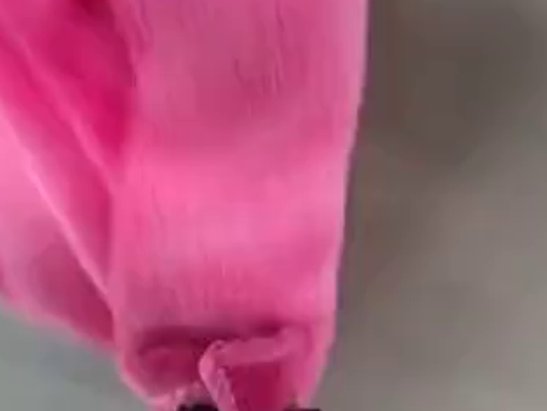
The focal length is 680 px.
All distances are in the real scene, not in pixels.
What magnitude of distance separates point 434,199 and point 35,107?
99mm

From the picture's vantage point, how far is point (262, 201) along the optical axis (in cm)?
15.1

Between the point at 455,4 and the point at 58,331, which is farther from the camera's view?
the point at 58,331

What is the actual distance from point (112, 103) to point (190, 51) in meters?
0.024

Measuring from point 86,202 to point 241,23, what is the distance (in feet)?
0.187

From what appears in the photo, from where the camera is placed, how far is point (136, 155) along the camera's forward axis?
0.156m

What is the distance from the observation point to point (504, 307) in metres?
0.182

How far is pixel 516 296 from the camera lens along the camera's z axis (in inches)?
7.09

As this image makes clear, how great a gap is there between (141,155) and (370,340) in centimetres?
8.7

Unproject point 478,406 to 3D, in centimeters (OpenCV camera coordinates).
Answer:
(6.3, 6.2, 20.3)

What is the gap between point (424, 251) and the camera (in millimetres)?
176

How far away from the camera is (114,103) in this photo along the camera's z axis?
6.23 inches

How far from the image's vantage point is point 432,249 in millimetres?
176

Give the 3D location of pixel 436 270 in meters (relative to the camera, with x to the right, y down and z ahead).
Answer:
(0.044, 0.018, 0.179)

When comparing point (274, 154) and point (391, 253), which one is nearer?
point (274, 154)

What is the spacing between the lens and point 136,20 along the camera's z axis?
0.150m

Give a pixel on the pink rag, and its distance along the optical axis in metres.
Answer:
(234, 122), 0.150 metres

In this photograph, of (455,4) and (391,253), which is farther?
(391,253)
